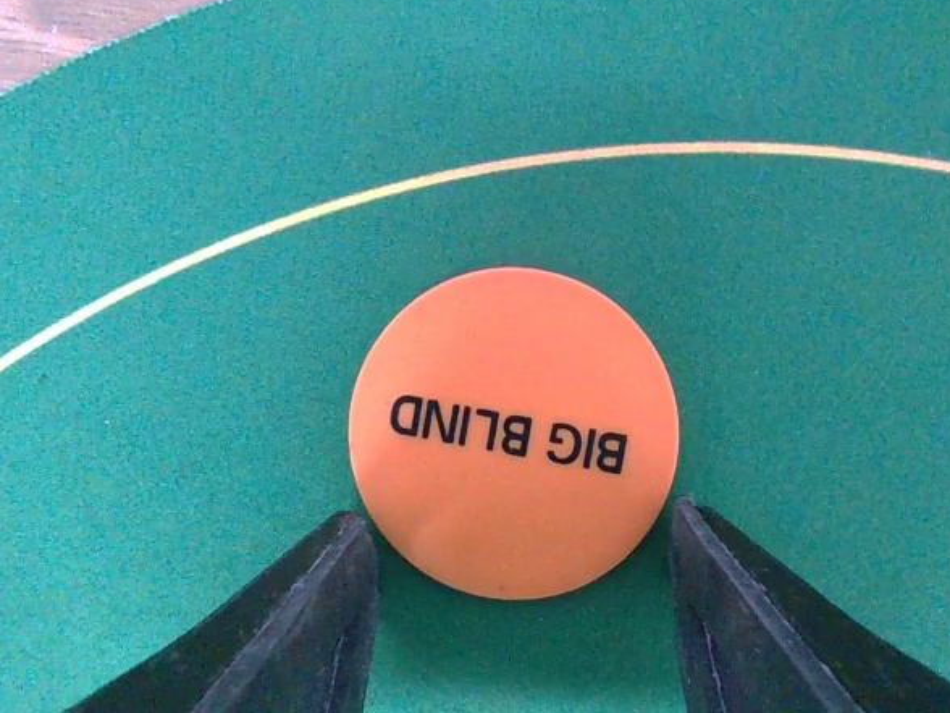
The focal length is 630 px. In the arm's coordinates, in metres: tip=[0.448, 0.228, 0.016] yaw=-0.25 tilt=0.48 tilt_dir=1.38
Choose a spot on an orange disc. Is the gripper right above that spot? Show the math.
Orange disc: pixel (514, 413)
Going straight down, the gripper lands at: (522, 544)
Offset right in the image ≈ -0.001 m
Offset up in the image ≈ 0.020 m
Image right, in the arm's axes = (cos(yaw), sin(yaw)) = (cos(-0.25), sin(-0.25)) = (0.969, -0.247)
Image up, in the arm's axes = (-sin(yaw), cos(yaw)) = (0.247, 0.969)
Move = offset right * image right + offset up * image up = -0.001 * (0.969, -0.247) + 0.020 * (0.247, 0.969) = (0.004, 0.020) m
Target = tip + move = (0.448, 0.228) + (0.004, 0.020) = (0.452, 0.248) m
Distance to move = sqrt(0.004^2 + 0.020^2) = 0.02040 m
Lined up (within 0.02 m)? 0.02040 >= 0.02, so no
